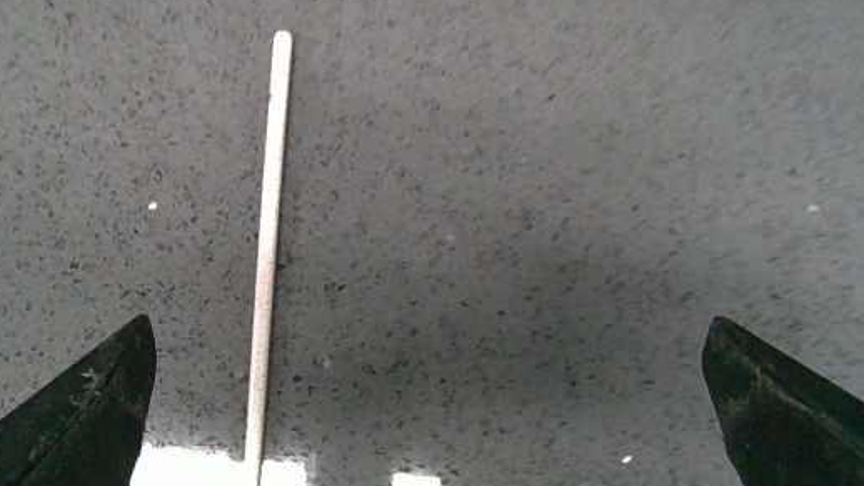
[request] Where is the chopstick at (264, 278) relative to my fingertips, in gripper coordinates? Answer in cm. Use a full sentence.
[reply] The hand-frame displacement from the fingertips to the chopstick at (264, 278) is 4.3 centimetres left, 7.8 centimetres down and 11.3 centimetres forward.
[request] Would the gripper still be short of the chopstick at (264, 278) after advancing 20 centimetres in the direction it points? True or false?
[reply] false
